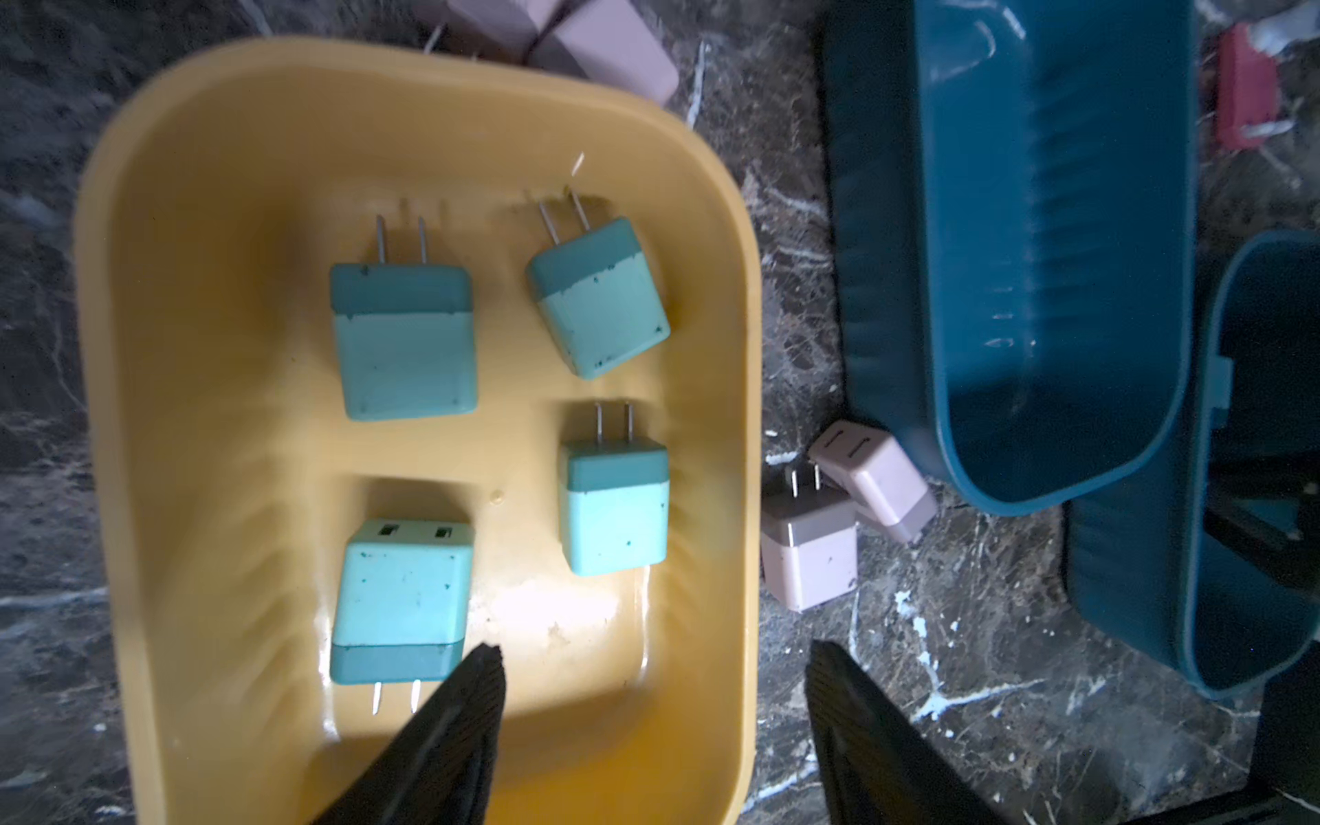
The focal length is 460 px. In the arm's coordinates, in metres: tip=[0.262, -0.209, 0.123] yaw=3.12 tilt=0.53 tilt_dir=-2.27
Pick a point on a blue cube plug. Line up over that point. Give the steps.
Blue cube plug: pixel (405, 336)
Spot straight below the gripper: (575, 532)
Gap right in the picture ≈ -0.054 m
Gap up in the picture ≈ 0.067 m
Picture right, in the arm's axes = (cos(yaw), sin(yaw)) = (cos(3.12), sin(3.12)) = (-1.000, 0.022)
Picture up, in the arm's axes = (-sin(yaw), cos(yaw)) = (-0.022, -1.000)
Move = gap right * picture right + gap up * picture up = -0.054 * (-1.000, 0.022) + 0.067 * (-0.022, -1.000) = (0.053, -0.068) m
Target = tip + move = (0.262, -0.209) + (0.053, -0.068) = (0.315, -0.277) m
Length of the move = sqrt(0.053^2 + (-0.068)^2) = 0.086 m
Lined up before the move (within 0.02 m)? 0.086 >= 0.02, so no
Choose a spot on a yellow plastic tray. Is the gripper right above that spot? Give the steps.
Yellow plastic tray: pixel (249, 167)
Spot straight below the gripper: (575, 532)
Gap right in the picture ≈ -0.092 m
Gap up in the picture ≈ 0.110 m
Picture right, in the arm's axes = (cos(yaw), sin(yaw)) = (cos(3.12), sin(3.12)) = (-1.000, 0.022)
Picture up, in the arm's axes = (-sin(yaw), cos(yaw)) = (-0.022, -1.000)
Move = gap right * picture right + gap up * picture up = -0.092 * (-1.000, 0.022) + 0.110 * (-0.022, -1.000) = (0.090, -0.112) m
Target = tip + move = (0.262, -0.209) + (0.090, -0.112) = (0.352, -0.321) m
Length of the move = sqrt(0.090^2 + (-0.112)^2) = 0.144 m
Lined up (within 0.02 m)? 0.144 >= 0.02, so no
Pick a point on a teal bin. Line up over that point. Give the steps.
Teal bin: pixel (1162, 586)
Spot straight below the gripper: (575, 532)
Gap right in the picture ≈ 0.316 m
Gap up in the picture ≈ -0.055 m
Picture right, in the arm's axes = (cos(yaw), sin(yaw)) = (cos(3.12), sin(3.12)) = (-1.000, 0.022)
Picture up, in the arm's axes = (-sin(yaw), cos(yaw)) = (-0.022, -1.000)
Move = gap right * picture right + gap up * picture up = 0.316 * (-1.000, 0.022) + (-0.055) * (-0.022, -1.000) = (-0.315, 0.062) m
Target = tip + move = (0.262, -0.209) + (-0.315, 0.062) = (-0.053, -0.147) m
Length of the move = sqrt((-0.315)^2 + 0.062^2) = 0.321 m
Lined up before the move (within 0.02 m)? 0.321 >= 0.02, so no
